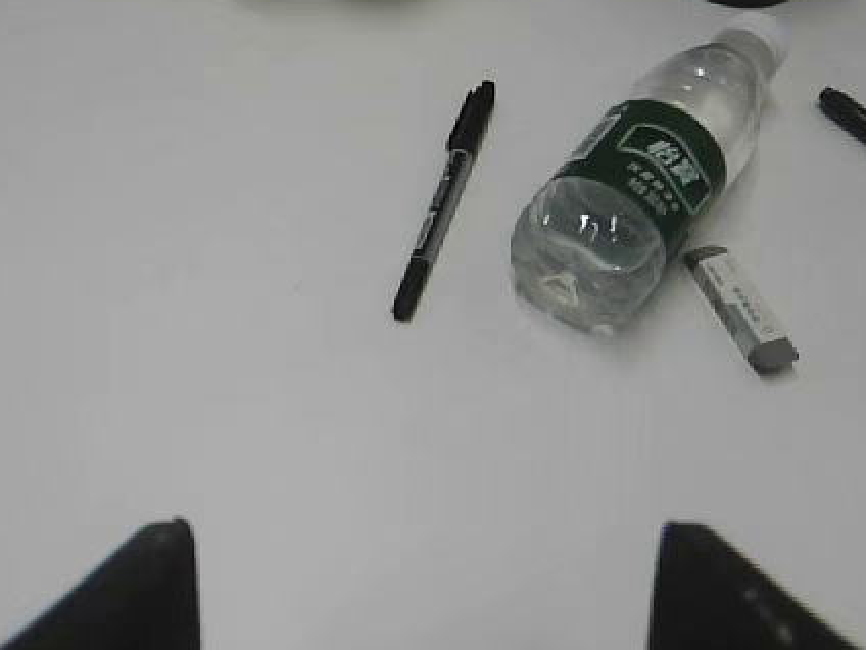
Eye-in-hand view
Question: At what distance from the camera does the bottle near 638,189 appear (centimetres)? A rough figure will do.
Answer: about 38 cm

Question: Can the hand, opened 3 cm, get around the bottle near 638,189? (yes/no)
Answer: no

